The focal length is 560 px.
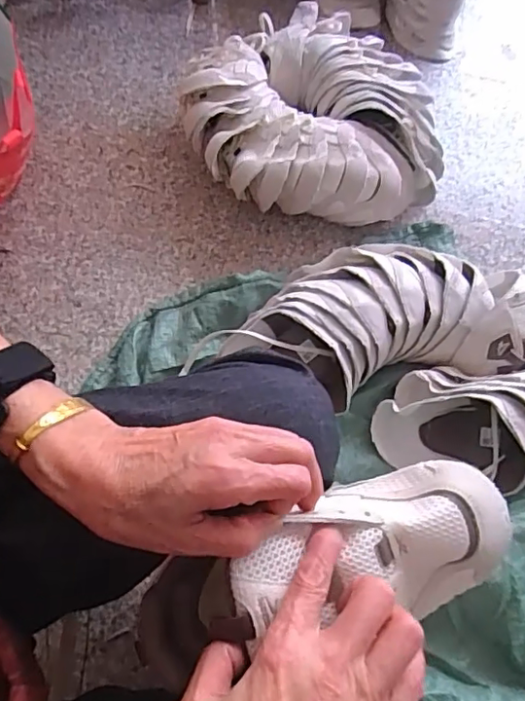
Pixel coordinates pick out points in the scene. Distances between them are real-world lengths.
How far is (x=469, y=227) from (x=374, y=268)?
25.1 centimetres

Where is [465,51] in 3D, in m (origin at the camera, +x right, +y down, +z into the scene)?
(0.365, -0.539, 0.995)

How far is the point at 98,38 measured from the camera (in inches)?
39.40

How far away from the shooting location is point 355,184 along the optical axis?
30.18 inches

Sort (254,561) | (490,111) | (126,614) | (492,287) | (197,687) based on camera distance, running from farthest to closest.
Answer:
(490,111), (492,287), (126,614), (254,561), (197,687)

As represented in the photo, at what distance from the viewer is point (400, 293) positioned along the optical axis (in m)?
0.704

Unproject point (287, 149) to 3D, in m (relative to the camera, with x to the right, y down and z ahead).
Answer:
(0.035, -0.282, 0.779)

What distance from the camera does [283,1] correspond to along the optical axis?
1025 mm

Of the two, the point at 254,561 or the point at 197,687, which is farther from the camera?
the point at 254,561

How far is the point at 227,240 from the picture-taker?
867 millimetres

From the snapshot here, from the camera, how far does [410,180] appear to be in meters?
0.835

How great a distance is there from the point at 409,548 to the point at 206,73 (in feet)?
2.254

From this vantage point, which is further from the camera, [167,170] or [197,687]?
[167,170]

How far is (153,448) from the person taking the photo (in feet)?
0.949

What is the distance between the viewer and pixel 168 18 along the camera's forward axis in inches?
40.58

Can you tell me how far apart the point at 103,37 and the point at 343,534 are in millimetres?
1010

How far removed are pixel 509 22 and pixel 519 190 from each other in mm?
419

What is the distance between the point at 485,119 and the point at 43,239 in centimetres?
76.4

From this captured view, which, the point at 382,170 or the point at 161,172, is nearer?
the point at 382,170

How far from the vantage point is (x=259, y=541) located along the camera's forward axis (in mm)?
297

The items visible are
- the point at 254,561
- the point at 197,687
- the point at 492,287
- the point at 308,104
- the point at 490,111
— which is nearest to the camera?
the point at 197,687

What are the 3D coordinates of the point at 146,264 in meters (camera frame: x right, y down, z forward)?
(-0.176, -0.131, 0.848)

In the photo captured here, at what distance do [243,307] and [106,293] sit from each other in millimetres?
212
